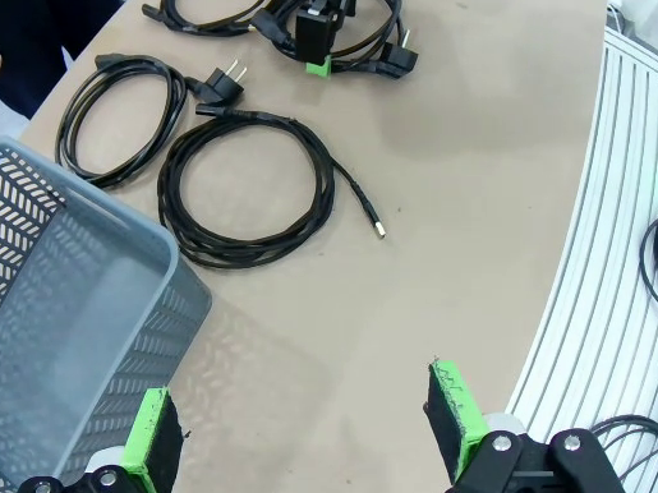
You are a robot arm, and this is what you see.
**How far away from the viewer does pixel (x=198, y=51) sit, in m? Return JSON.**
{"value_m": 0.483}

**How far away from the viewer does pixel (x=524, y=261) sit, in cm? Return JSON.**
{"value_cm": 40.7}

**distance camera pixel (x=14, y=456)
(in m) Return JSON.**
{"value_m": 0.348}

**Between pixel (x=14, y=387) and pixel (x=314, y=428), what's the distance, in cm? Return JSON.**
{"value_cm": 30.0}

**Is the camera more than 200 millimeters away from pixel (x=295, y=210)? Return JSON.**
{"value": true}

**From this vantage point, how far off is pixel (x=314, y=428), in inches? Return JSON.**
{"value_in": 14.5}

